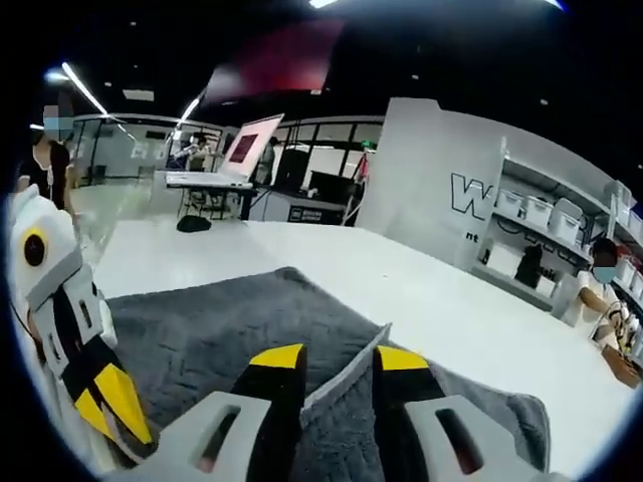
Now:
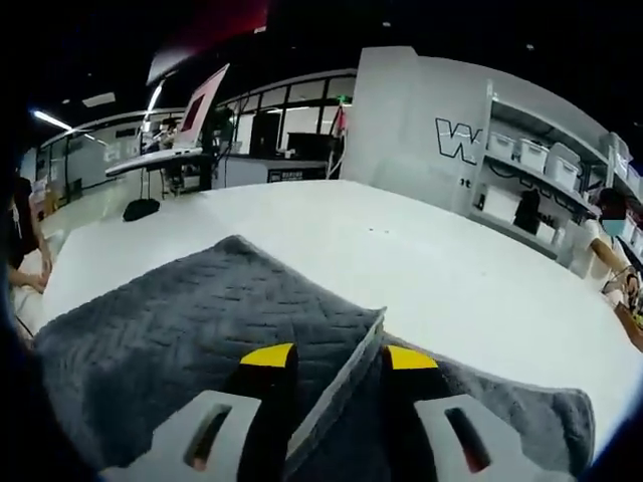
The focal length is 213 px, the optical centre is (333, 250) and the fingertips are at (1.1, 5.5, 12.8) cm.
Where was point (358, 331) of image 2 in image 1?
[365, 341]
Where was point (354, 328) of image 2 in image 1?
[363, 339]
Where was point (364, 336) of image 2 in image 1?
[370, 342]
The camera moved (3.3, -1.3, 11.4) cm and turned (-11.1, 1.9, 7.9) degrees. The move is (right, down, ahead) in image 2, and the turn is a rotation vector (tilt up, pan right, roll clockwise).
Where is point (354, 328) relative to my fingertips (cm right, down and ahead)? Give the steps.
Same point in image 1: (363, 339)
Lens distortion: too large to triangulate
Depth ≈ 15.9 cm
Right of the camera ≈ 1.6 cm
Down from the camera ≈ 6.2 cm
Offset = (right, down, depth) − fingertips = (1.6, 6.2, 15.9) − (1.1, 5.5, 12.8) = (0.5, 0.7, 3.1) cm
If I closed now, would that point be between the fingertips? no
